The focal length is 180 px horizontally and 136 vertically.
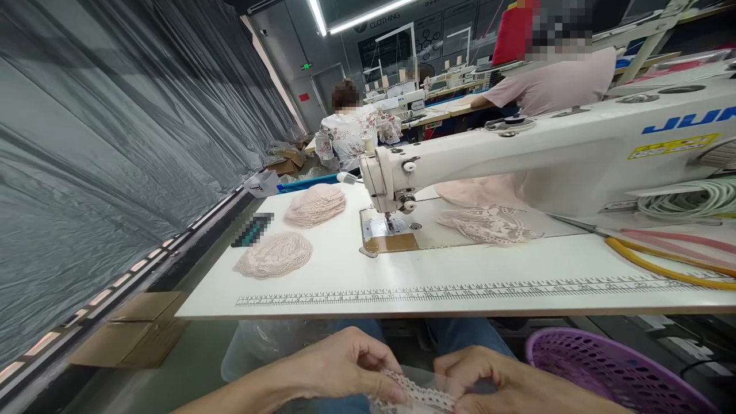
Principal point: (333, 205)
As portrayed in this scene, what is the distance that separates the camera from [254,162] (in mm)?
3102

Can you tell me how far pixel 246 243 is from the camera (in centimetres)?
51.2

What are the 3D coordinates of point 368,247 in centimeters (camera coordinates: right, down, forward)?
(7.2, 11.7, 37.4)

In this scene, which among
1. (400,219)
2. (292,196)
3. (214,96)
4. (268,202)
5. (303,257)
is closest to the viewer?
(303,257)

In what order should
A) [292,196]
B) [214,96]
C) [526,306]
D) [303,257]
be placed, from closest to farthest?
[526,306] → [303,257] → [292,196] → [214,96]

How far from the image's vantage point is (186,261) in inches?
66.48

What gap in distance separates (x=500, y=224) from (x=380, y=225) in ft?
0.69

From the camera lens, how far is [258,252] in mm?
429

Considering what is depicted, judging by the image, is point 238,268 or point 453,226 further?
point 238,268

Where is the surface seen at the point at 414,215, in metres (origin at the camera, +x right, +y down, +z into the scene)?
(0.190, 0.034, 0.419)

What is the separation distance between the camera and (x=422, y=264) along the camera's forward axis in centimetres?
30.4

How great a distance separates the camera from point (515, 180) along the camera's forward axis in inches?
15.12

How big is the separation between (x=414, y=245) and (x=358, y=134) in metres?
0.93

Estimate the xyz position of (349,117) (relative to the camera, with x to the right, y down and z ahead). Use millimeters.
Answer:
(95, -676, 1040)

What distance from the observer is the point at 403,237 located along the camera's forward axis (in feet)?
1.22

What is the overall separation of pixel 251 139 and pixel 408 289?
349.2 centimetres

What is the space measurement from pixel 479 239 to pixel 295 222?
0.41 meters

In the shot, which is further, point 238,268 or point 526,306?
point 238,268

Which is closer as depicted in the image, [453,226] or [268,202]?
[453,226]

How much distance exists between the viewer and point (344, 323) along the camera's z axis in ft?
1.39

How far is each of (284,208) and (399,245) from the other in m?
0.38

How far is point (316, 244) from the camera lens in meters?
0.41

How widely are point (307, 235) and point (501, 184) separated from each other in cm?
48.0
